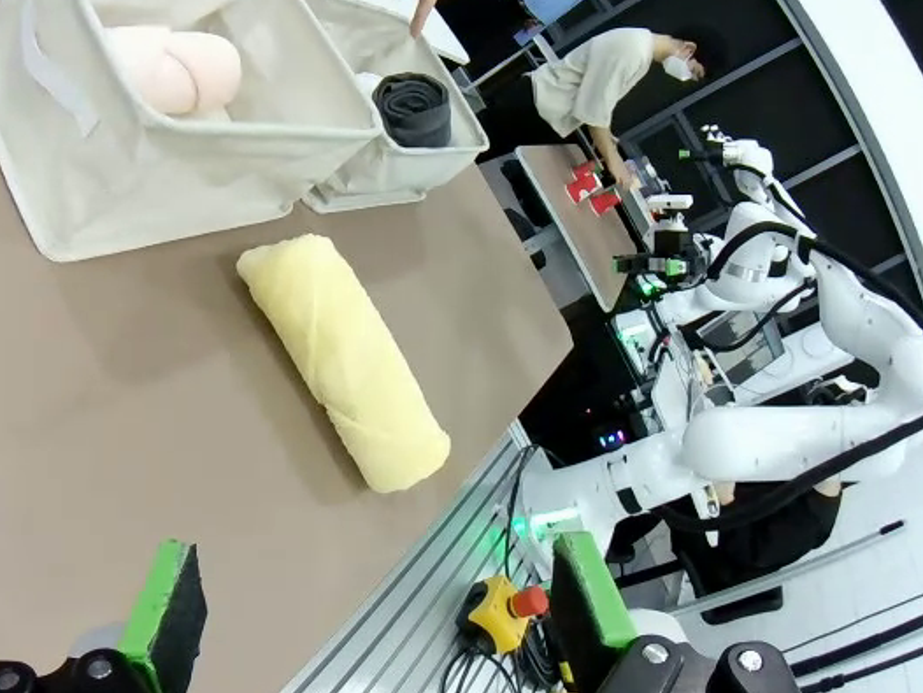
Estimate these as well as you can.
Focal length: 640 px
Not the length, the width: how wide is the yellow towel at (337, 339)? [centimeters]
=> 7.8 centimeters.
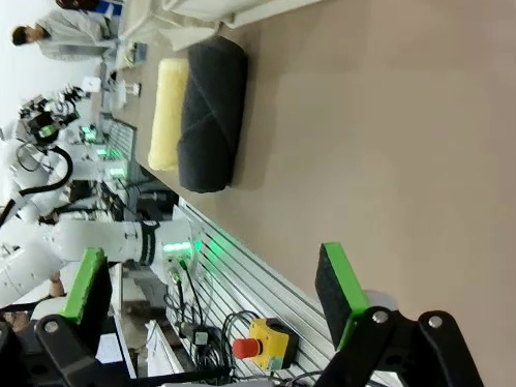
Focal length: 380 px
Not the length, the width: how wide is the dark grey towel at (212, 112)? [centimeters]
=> 8.2 centimeters.
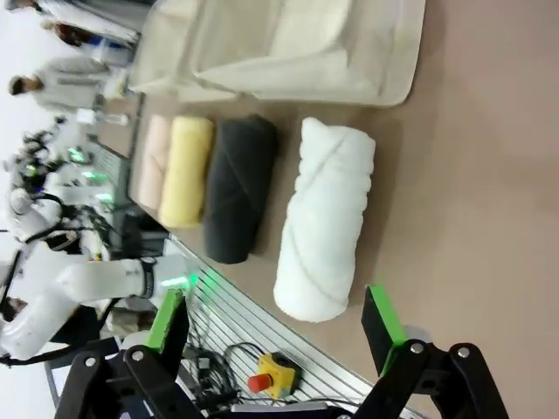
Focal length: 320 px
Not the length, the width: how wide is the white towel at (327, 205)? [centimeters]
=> 7.8 centimeters.
